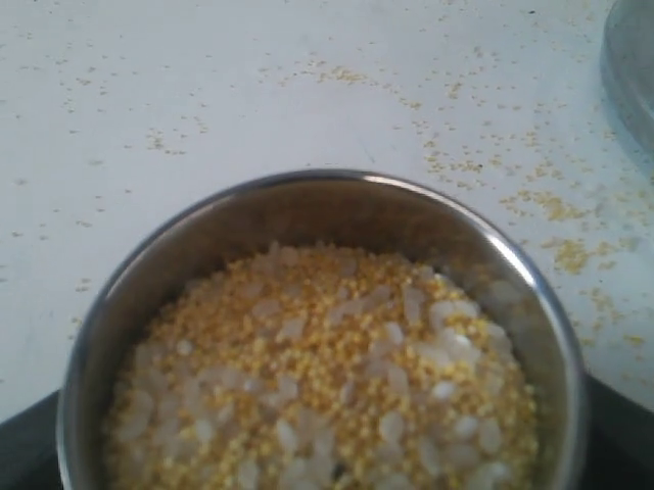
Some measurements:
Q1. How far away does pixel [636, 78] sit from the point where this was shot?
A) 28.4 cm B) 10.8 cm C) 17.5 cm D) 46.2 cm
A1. C)

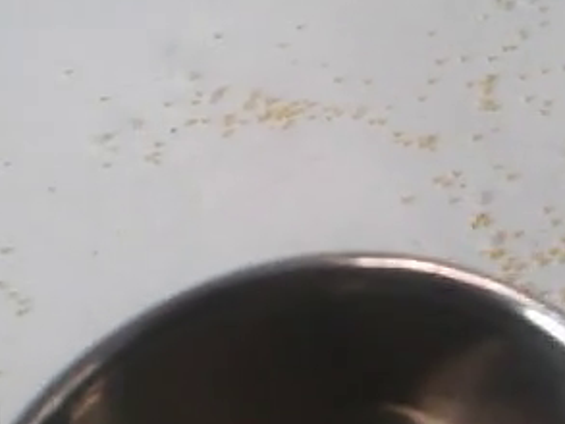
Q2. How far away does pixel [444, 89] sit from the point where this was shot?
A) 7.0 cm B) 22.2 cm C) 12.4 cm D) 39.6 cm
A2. B)

